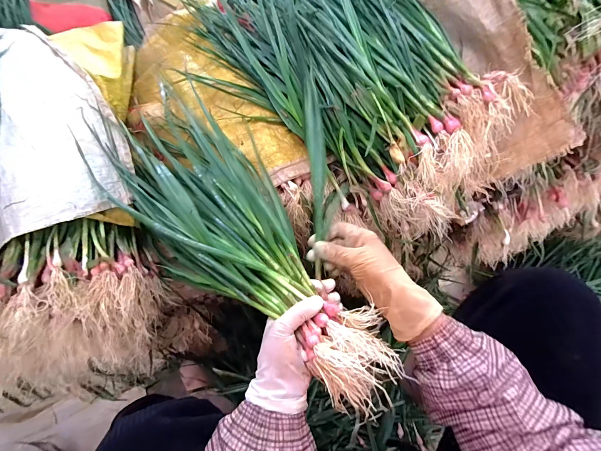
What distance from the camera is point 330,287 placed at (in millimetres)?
387

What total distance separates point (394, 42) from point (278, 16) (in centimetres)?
20.1

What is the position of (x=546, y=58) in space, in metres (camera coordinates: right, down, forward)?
(0.346, -0.234, 0.419)

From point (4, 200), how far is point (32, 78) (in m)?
0.225

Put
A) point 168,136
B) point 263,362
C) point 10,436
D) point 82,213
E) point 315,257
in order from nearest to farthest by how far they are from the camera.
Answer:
point 263,362, point 315,257, point 82,213, point 168,136, point 10,436

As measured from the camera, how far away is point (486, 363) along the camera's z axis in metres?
0.318

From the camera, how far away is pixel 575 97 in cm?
42.6

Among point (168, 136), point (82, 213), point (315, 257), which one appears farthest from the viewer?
point (168, 136)

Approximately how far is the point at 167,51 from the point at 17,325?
0.593m

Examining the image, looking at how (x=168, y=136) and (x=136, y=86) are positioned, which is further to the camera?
(x=136, y=86)

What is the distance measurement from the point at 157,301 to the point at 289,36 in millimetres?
497

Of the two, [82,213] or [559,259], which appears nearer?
[82,213]

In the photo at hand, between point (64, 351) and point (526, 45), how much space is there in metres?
0.769

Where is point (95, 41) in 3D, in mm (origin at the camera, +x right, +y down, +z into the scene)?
(-425, -381, 614)

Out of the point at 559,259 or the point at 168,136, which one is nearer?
the point at 168,136

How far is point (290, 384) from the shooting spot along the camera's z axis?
12.67 inches

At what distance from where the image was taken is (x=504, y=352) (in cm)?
33.1

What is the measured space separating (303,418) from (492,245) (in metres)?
0.551

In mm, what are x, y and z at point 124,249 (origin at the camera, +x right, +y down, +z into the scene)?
(-283, 39, 477)

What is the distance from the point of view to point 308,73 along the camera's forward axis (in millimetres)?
489

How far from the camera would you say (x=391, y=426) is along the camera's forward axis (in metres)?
0.581

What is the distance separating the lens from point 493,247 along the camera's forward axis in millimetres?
649

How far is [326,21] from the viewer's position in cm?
51.5
